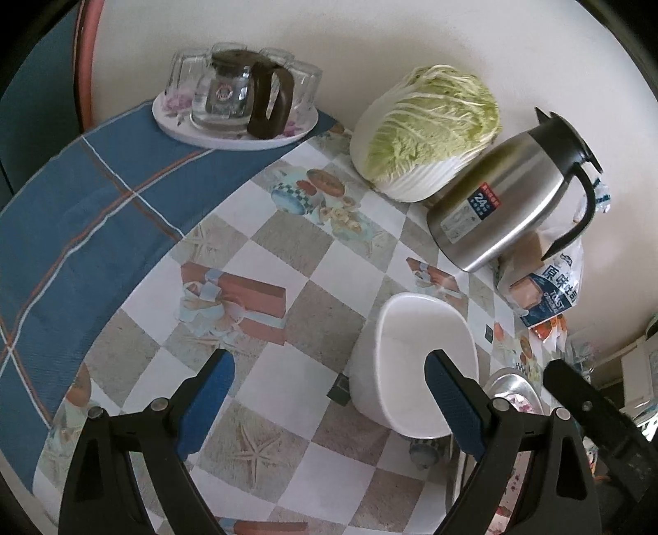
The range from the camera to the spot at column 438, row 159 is 24.4 centimetres.
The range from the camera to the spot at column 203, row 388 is 7.8 centimetres.
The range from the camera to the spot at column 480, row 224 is 28.3 centimetres.
